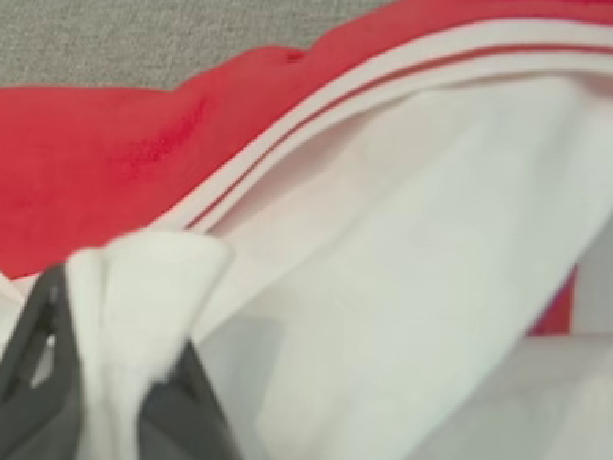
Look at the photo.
Prompt: Of the surface at [194, 268] and the garment at [40, 178], which has the smaller depth? Format: JSON
Response: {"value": "surface at [194, 268]"}

Prompt: closer one? the surface at [516, 126] / the surface at [8, 408]
Format: JSON
Response: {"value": "surface at [8, 408]"}

Prompt: Is the surface at [421, 248] or is the surface at [295, 21] the farther one from the camera? Format: JSON
Response: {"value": "surface at [295, 21]"}

Prompt: what's the real distance the garment at [40, 178] to the surface at [295, 21]
(Unit: cm) Format: JSON
Response: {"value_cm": 7.3}

Prompt: The surface at [344, 107] — depth in cm? Format: JSON
Response: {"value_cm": 12.7}

Prompt: Need depth of the surface at [528, 221] from the camera. (Unit: cm) Format: JSON
Response: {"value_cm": 11.9}

